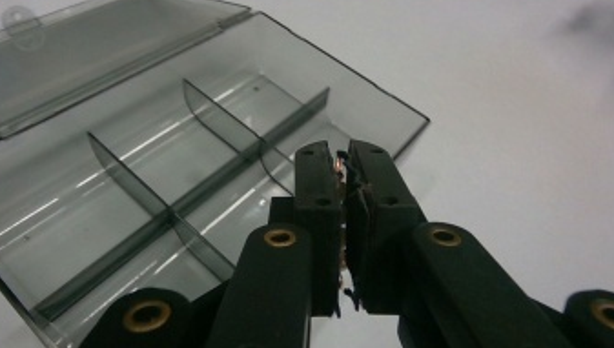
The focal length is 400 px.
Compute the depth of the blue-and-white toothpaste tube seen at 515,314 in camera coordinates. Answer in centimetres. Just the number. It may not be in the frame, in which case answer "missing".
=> missing
